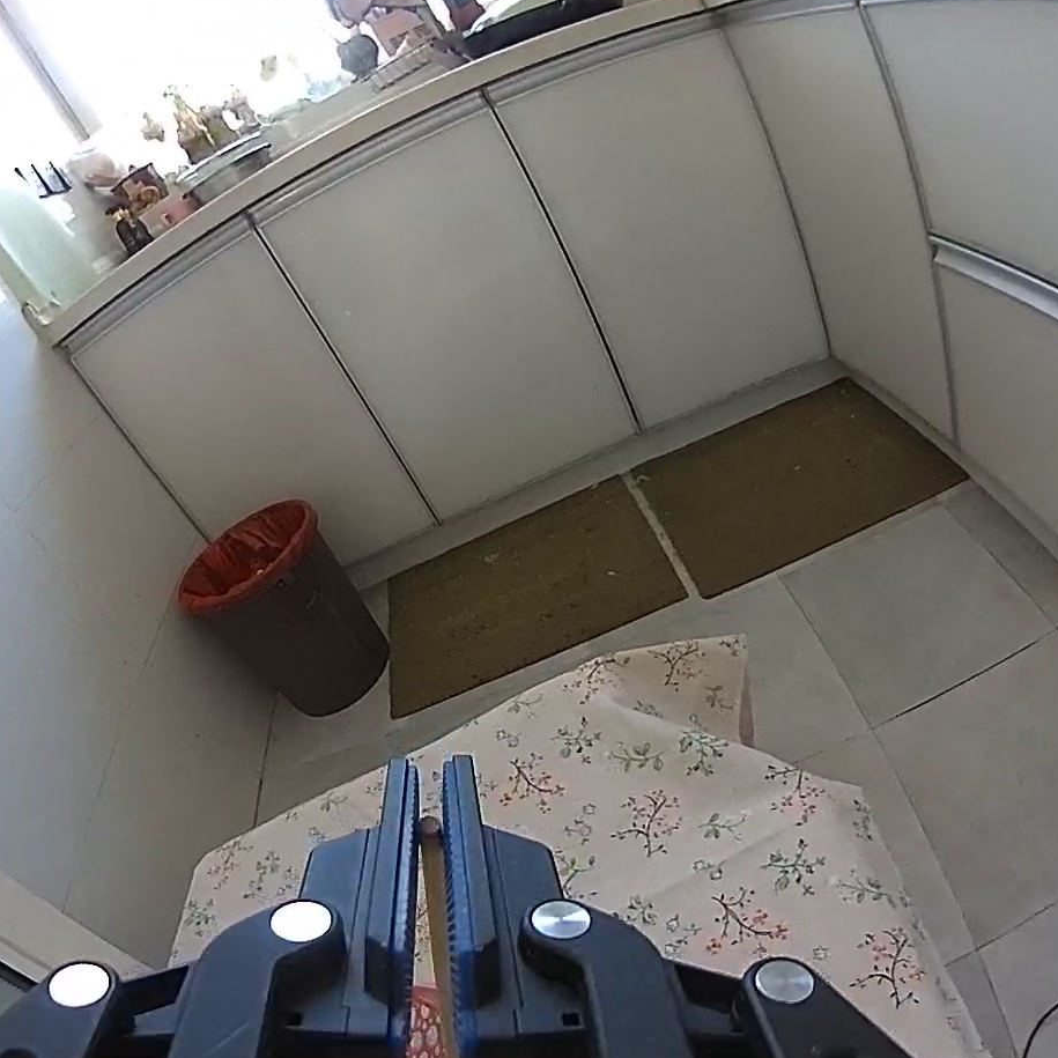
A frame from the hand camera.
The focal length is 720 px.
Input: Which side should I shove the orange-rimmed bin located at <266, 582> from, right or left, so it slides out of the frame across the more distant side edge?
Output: left
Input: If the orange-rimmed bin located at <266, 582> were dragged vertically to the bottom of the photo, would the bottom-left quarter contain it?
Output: yes
